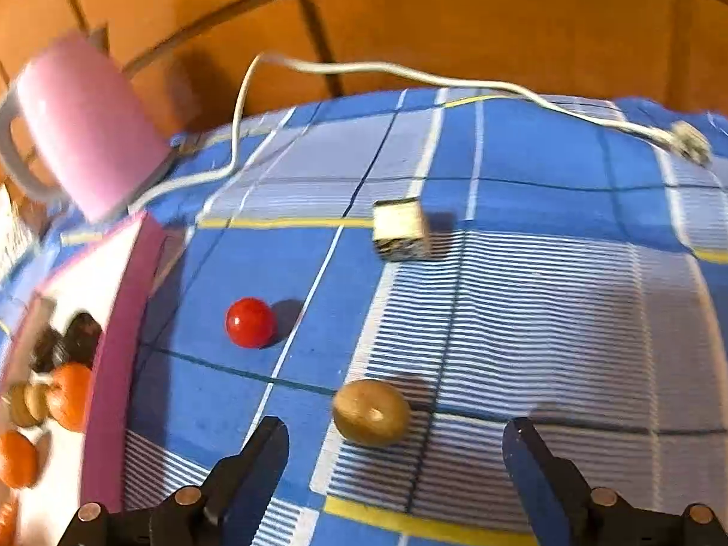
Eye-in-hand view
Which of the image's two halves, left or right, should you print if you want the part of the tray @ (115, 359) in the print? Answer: Left
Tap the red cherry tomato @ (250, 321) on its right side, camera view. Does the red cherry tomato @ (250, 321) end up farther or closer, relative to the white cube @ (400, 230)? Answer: Farther
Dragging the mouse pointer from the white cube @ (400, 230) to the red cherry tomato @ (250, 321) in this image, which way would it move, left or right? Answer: Left
